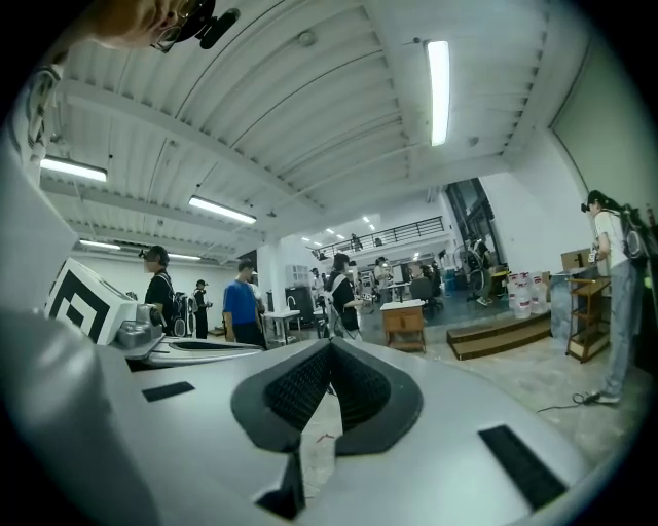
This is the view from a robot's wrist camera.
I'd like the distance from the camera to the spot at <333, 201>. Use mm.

3014 millimetres

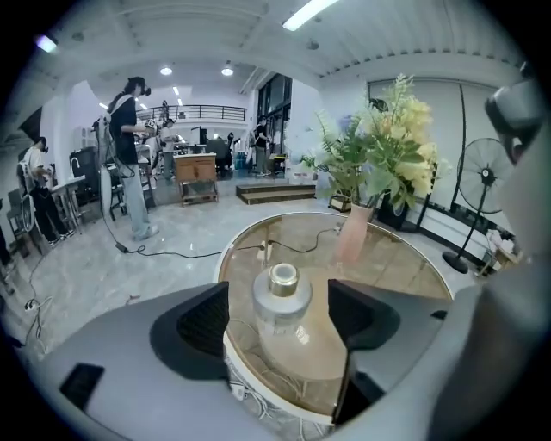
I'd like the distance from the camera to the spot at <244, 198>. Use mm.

2025 millimetres

